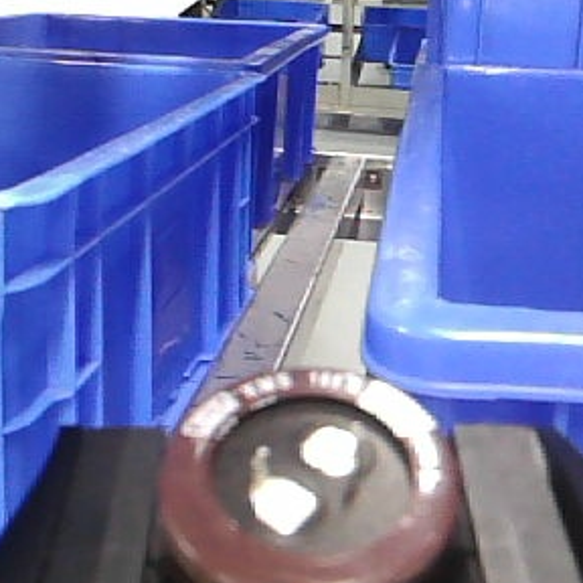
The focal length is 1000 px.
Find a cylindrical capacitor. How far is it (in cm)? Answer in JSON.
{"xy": [308, 480], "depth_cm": 9.6}
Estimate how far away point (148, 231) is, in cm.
43.3
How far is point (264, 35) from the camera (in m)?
1.014
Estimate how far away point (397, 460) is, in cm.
9.9
